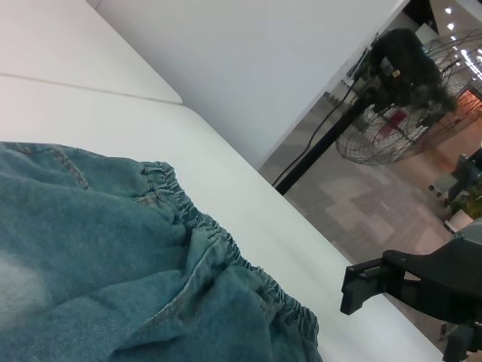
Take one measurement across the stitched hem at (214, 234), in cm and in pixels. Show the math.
True span ≈ 21.7 cm
Endpoints: (146, 163), (316, 339)
Apparent span = sqrt((316 - 146)^2 + (339 - 163)^2) = 245 px
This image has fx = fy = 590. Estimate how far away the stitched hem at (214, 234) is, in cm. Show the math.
Depth = focal length * true span / apparent span = 590 * 21.7 / 245 = 52.3 cm
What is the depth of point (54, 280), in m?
0.36
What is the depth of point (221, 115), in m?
0.93
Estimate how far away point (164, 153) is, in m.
0.68
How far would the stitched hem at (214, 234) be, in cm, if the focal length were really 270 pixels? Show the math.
Depth = focal length * true span / apparent span = 270 * 21.7 / 245 = 23.9 cm
